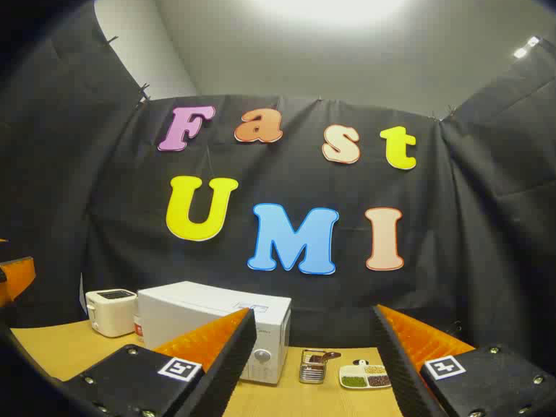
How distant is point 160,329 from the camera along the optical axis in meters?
0.51

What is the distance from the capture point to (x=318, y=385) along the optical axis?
44.8 cm

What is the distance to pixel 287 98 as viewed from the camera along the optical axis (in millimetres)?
1151

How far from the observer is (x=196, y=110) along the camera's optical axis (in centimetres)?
111.1

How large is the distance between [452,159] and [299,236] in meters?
0.88

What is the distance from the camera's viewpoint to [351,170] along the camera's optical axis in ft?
3.26

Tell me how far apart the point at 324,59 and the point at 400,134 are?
1.52 meters

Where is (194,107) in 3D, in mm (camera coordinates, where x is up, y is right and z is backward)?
(622, -476, -1114)

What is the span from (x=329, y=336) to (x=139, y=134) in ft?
4.80

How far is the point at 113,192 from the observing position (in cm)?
100.6

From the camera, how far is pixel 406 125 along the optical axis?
1.06 meters

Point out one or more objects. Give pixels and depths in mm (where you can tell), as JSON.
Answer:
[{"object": "table", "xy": [311, 410]}, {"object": "microwave", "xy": [202, 305], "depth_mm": 551}]

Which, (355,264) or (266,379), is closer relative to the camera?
(266,379)

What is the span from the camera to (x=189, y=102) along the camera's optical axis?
1.12 metres

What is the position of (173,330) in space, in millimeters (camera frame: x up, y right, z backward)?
(-366, -300, -505)

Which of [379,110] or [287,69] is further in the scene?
[287,69]

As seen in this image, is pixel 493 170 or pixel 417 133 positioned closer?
pixel 493 170

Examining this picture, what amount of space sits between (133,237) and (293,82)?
230.3 cm
